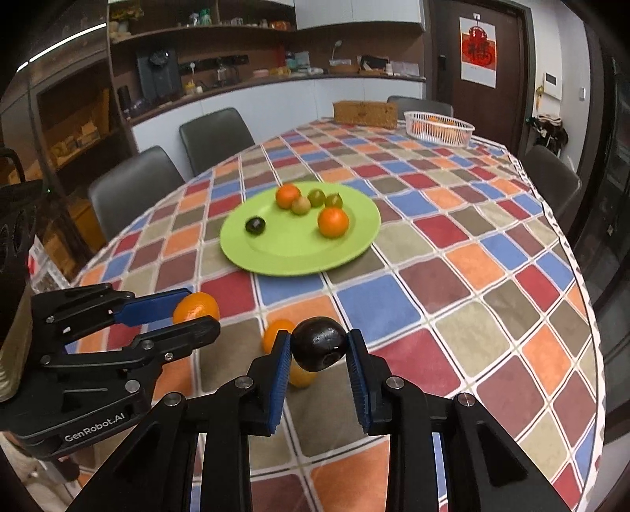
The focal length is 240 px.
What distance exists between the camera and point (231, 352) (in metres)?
0.211

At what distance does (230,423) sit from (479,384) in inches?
8.16

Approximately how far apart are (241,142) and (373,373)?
4.240ft

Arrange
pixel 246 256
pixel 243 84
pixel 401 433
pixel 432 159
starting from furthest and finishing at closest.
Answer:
pixel 243 84 → pixel 432 159 → pixel 246 256 → pixel 401 433

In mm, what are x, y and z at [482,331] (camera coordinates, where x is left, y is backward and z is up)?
(-165, -200, -61)

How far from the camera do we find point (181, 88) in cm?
99.5

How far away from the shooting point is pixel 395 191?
0.403 metres

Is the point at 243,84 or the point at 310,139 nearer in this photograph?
the point at 310,139

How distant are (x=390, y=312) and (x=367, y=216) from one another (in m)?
0.148

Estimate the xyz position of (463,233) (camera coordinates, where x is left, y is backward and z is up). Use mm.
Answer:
(-214, -310, 56)

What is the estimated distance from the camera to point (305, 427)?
160 millimetres

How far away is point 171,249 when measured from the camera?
34.0cm

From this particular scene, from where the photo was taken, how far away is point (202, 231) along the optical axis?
36.6cm

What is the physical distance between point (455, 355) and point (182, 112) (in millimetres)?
1300

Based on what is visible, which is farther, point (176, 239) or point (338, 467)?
point (176, 239)

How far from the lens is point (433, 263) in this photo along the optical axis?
27.3 cm

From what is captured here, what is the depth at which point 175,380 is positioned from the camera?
18.9 centimetres

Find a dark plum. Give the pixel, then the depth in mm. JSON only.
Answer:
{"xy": [319, 344], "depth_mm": 111}
